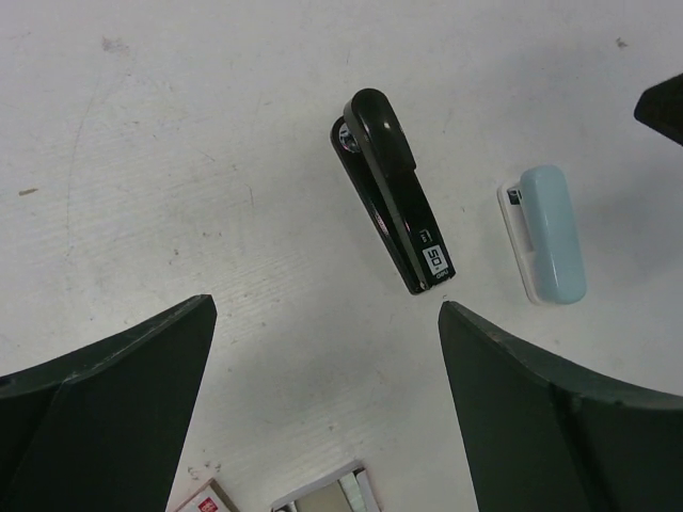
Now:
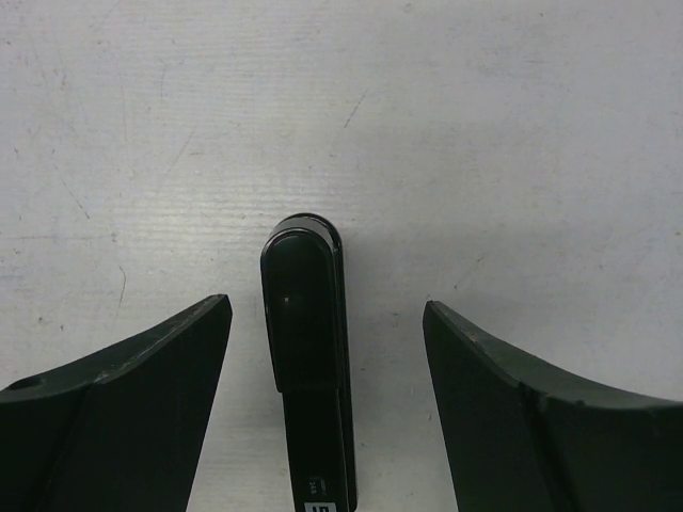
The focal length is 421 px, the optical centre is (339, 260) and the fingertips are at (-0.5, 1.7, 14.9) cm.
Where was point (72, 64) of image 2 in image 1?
[172, 75]
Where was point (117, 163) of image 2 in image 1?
[221, 124]
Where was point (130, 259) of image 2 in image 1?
[250, 177]
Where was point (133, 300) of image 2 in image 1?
[260, 201]
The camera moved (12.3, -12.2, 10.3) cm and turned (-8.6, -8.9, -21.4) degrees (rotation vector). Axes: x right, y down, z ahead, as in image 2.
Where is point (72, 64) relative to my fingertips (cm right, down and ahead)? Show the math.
Same point in image 1: (172, 75)
Lens distortion: small
Corrected for the turn = (172, 75) rotated by (8.6, 8.9, 21.4) degrees = (325, -37)
Shift in x = 325 - 72 = 253 px
Pixels from centre = 325 - 339 = -14 px
Depth = (focal length * move right - pixels from centre * move ahead) / shift = (421 * 12.3 - (-14) * 10.3) / 253 = (5178.3 - (-144.2)) / 253 = 5322.5 / 253 = 21.0 cm
Right of the camera: about -13.5 cm
Down from the camera: about -9.9 cm
Offset = (right, down, depth) - fingertips = (-13.5, -9.9, 21.0) - (-0.5, 1.7, 14.9) = (-13.0, -11.6, 6.1) cm
If I closed now, would that point be between the fingertips? no
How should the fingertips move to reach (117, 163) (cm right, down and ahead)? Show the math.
Same point in image 1: (221, 124)
Lens distortion: small
Corrected for the turn = (221, 124) rotated by (8.6, 8.9, 21.4) degrees = (354, 31)
Shift in x = 354 - 117 = 237 px
Pixels from centre = 354 - 339 = 15 px
Depth = (focal length * move right - pixels from centre * move ahead) / shift = (421 * 12.3 - 15 * 10.3) / 237 = (5178.3 - 154.5) / 237 = 5023.8 / 237 = 21.2 cm
Right of the camera = (x - centre x) * depth / focal length = (117 - 339) * 21.2 / 421 = -11.2 cm
Down from the camera = (y - centre y) * depth / focal length = (163 - 260) * 21.2 / 421 = -4.9 cm
Offset = (right, down, depth) - fingertips = (-11.2, -4.9, 21.2) - (-0.5, 1.7, 14.9) = (-10.7, -6.6, 6.3) cm
If I closed now, would that point be between the fingertips? no
